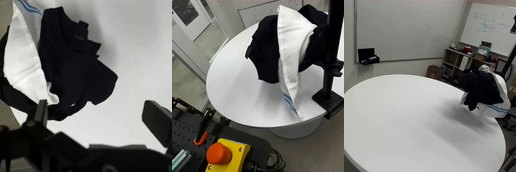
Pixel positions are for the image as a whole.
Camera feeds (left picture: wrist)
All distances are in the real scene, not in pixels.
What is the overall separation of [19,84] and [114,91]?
397mm

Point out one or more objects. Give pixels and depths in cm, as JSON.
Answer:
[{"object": "cloth", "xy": [24, 57], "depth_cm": 36.1}]

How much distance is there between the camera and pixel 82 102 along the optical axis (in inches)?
16.05

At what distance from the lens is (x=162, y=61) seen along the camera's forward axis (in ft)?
2.07

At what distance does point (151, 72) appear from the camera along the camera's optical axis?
25.44 inches

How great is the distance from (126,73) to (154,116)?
51.1 cm

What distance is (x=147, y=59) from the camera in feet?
2.06

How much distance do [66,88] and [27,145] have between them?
0.844 ft

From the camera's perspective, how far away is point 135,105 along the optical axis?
27.54 inches

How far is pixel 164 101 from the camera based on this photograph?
2.265ft

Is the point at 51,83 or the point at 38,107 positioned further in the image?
the point at 51,83

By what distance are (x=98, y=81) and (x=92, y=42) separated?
118 millimetres

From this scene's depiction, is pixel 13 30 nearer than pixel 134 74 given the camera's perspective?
Yes

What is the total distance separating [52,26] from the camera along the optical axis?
0.38 m

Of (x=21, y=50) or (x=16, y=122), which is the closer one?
(x=21, y=50)

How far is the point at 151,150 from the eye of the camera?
101 mm

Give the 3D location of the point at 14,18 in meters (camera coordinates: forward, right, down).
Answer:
(0.389, -0.165, -0.156)

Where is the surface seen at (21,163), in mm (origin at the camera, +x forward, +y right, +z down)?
(1754, -666, 813)
